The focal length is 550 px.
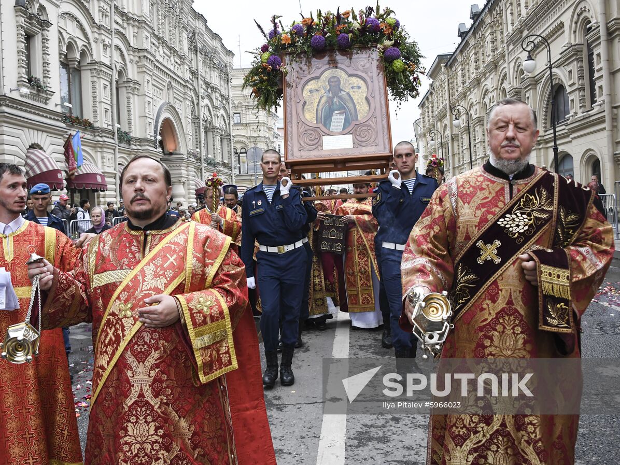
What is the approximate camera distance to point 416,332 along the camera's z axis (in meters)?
2.43

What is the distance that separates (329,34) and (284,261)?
8.23 feet

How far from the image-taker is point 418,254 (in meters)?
2.79

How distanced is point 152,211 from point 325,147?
136 inches

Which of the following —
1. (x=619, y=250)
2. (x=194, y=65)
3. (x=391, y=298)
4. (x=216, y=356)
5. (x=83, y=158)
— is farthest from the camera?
(x=194, y=65)

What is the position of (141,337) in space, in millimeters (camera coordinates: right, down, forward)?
(-784, 490, 2550)

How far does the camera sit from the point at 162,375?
253 centimetres

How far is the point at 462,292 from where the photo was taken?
9.06ft

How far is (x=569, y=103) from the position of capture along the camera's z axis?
26.8 metres

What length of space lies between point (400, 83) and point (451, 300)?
398 centimetres

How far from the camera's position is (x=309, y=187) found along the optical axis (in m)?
7.22

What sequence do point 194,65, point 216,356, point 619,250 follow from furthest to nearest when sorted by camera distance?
1. point 194,65
2. point 619,250
3. point 216,356

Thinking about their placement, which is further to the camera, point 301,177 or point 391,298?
point 301,177

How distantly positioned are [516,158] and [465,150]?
1924 inches

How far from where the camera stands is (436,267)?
2743 mm

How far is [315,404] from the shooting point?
477 centimetres

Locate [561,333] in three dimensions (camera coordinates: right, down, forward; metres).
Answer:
(1.14, 0.46, 2.54)

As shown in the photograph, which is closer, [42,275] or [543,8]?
[42,275]

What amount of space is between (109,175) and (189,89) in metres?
16.5

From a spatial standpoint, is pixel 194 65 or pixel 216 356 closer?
pixel 216 356

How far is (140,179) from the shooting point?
8.92ft

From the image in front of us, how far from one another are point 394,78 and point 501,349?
166 inches

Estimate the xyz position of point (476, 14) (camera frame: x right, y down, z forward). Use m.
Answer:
(12.74, -16.76, 42.67)
